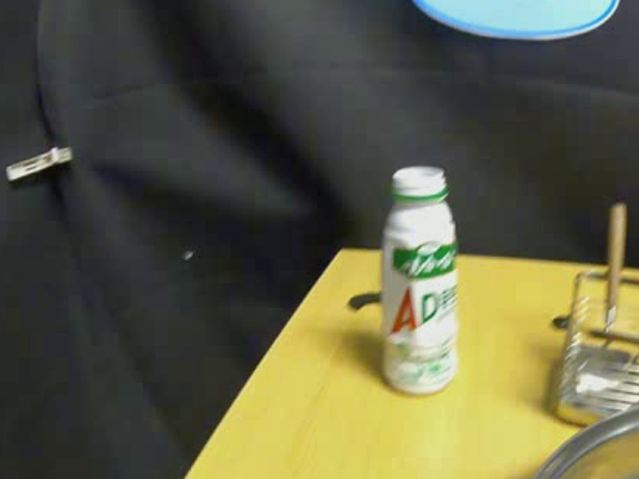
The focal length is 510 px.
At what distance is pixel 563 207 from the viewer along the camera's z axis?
66.4 cm

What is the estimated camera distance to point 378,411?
1.177 ft

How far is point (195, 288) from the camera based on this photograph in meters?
0.739

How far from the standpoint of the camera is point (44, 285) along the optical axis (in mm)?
590

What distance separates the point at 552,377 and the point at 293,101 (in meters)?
0.488

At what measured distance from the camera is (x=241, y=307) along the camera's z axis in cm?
76.4

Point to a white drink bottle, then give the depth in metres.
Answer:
[419,283], 0.337 metres

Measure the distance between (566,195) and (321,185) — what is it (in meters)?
0.343

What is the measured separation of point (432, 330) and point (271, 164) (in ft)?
1.365

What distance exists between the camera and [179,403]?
75.4 cm

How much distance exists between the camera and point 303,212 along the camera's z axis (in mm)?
704

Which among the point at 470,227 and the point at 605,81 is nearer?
the point at 605,81

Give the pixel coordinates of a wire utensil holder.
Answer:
[611,346]

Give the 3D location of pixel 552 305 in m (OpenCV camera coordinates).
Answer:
(0.251, 0.075, 0.499)

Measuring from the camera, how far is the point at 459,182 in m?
0.678

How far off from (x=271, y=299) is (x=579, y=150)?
509 millimetres

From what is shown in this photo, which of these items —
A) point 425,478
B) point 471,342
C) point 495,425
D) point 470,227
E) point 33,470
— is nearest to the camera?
point 425,478

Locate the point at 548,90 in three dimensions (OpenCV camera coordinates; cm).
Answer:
(28.6, -24.3, 60.3)

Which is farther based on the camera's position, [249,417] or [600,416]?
[249,417]
